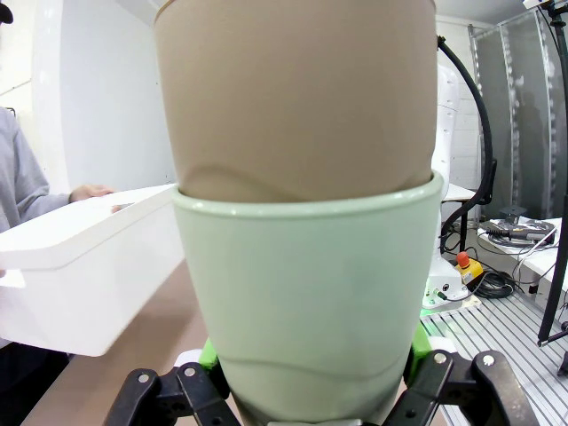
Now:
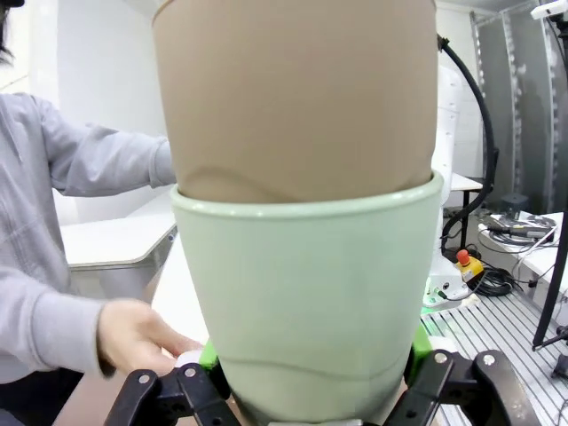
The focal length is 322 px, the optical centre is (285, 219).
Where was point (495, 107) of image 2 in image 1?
[493, 120]
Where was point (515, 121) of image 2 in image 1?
[513, 133]
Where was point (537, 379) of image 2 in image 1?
[543, 377]
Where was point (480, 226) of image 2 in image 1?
[479, 230]
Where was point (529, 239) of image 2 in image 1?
[529, 241]
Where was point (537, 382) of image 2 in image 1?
[543, 381]
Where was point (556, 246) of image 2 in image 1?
[556, 247]
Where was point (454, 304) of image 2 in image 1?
[454, 306]
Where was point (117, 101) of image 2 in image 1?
[117, 108]
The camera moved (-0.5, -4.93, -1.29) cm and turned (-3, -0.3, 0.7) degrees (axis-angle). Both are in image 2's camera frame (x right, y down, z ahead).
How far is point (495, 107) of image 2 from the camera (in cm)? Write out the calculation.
Same point in image 1: (493, 120)
Lens distortion: too large to triangulate
Depth ≈ 308.6 cm
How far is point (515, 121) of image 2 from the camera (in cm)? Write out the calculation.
Same point in image 1: (513, 133)
Lens distortion: too large to triangulate
Depth ≈ 278.7 cm
